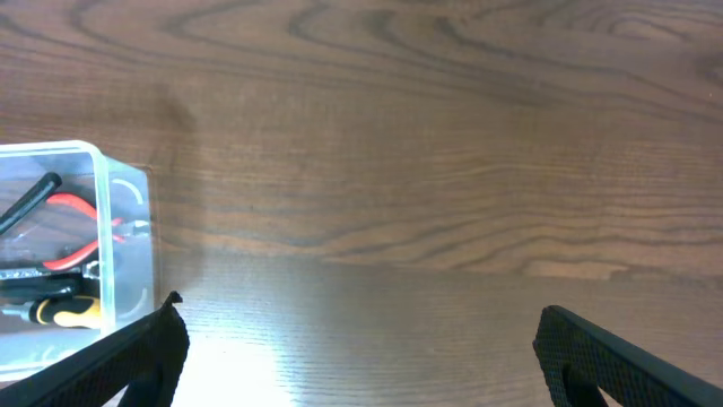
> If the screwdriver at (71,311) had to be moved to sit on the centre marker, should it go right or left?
right
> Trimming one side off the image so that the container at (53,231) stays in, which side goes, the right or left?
right
